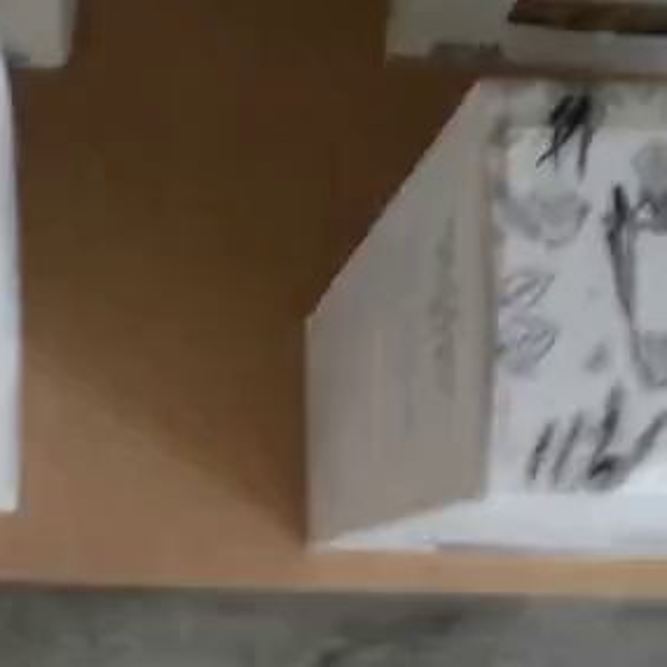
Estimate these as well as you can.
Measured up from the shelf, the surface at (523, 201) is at 186 mm.
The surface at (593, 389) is 185 mm above the shelf.
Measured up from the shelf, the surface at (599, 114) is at 185 mm.
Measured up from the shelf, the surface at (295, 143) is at 0 mm.
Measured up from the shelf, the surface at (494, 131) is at 184 mm.
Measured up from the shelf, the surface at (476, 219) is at 181 mm.
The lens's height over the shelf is 391 mm.
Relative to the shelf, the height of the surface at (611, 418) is 185 mm.
